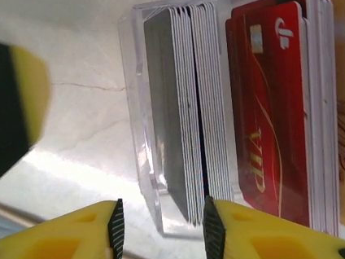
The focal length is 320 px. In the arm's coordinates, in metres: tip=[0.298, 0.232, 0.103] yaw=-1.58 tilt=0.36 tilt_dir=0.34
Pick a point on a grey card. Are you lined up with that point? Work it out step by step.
Grey card: at (166, 111)
Where the gripper would land: (174, 172)
Offset right in the image ≈ -0.004 m
Offset up in the image ≈ 0.023 m
Image right, in the arm's axes = (cos(yaw), sin(yaw)) = (cos(-1.58), sin(-1.58)) = (-0.009, -1.000)
Image up, in the arm's axes = (-sin(yaw), cos(yaw)) = (1.000, -0.009)
Move = offset right × image right + offset up × image up = -0.004 × (-0.009, -1.000) + 0.023 × (1.000, -0.009) = (0.023, 0.004) m
New position = tip + move = (0.298, 0.232) + (0.023, 0.004) = (0.321, 0.236) m
Length of the move = √(0.023² + 0.004²) = 0.023 m
Lined up (within 0.02 m)? 0.023 ≥ 0.02, so no
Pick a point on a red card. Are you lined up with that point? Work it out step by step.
Red card: at (268, 137)
Where the gripper would land: (174, 172)
Offset right in the image ≈ 0.037 m
Offset up in the image ≈ 0.014 m
Image right, in the arm's axes = (cos(yaw), sin(yaw)) = (cos(-1.58), sin(-1.58)) = (-0.009, -1.000)
Image up, in the arm's axes = (-sin(yaw), cos(yaw)) = (1.000, -0.009)
Move = offset right × image right + offset up × image up = 0.037 × (-0.009, -1.000) + 0.014 × (1.000, -0.009) = (0.014, -0.037) m
New position = tip + move = (0.298, 0.232) + (0.014, -0.037) = (0.312, 0.195) m
Length of the move = √(0.014² + (-0.037)²) = 0.040 m
Lined up (within 0.02 m)? 0.040 ≥ 0.02, so no
